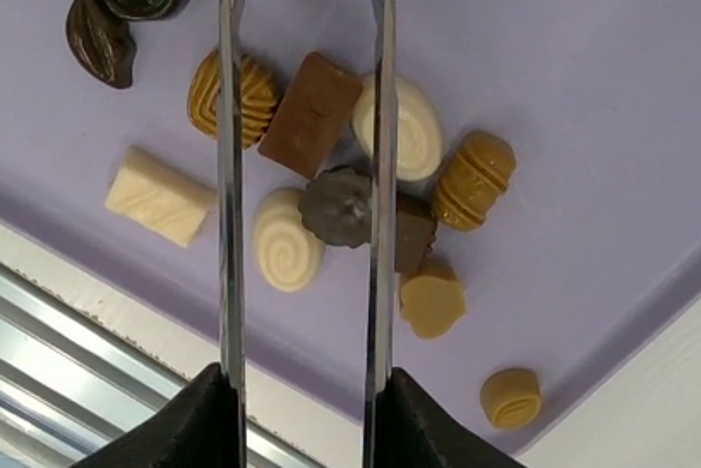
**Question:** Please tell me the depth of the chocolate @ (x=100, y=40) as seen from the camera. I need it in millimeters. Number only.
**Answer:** 209

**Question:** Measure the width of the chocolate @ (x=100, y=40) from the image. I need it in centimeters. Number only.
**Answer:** 2

